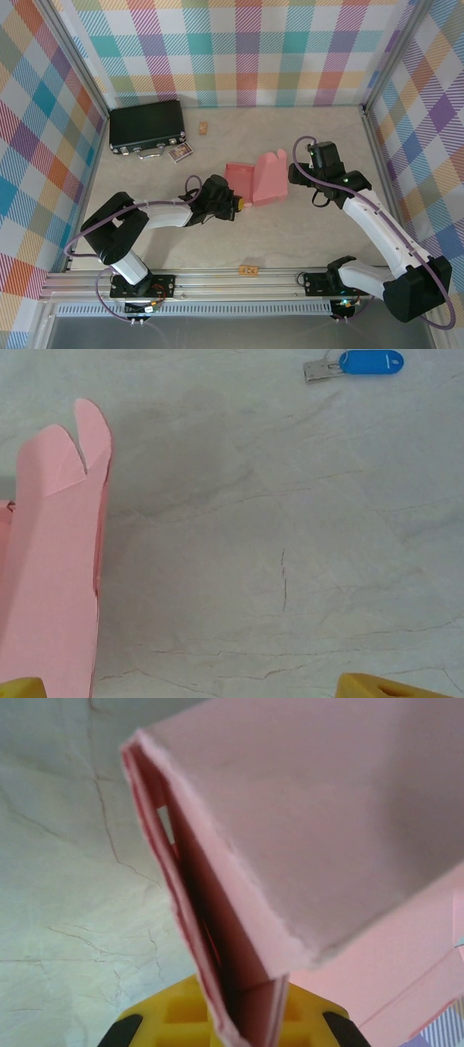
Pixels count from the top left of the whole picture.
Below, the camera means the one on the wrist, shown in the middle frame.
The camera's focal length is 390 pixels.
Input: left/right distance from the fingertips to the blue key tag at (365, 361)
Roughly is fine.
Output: right 14 centimeters
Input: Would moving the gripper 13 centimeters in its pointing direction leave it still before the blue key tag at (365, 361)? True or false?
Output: true
